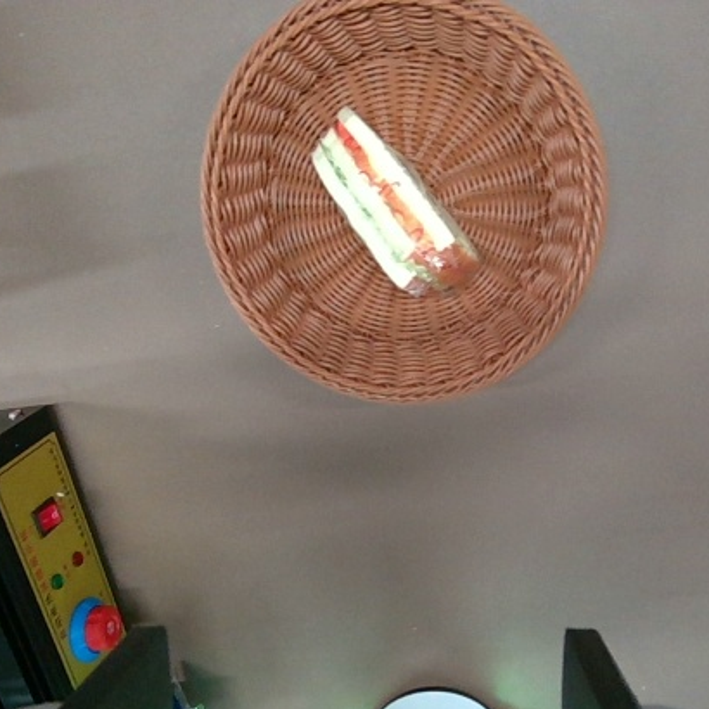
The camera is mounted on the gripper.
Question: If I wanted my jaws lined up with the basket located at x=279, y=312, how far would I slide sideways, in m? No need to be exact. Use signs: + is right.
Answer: -0.10

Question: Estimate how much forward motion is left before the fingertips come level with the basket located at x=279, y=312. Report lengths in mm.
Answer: 387

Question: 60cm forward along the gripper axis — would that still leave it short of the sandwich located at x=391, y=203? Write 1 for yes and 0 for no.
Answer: 0

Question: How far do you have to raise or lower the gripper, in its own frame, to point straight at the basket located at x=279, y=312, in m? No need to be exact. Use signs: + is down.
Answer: -0.08

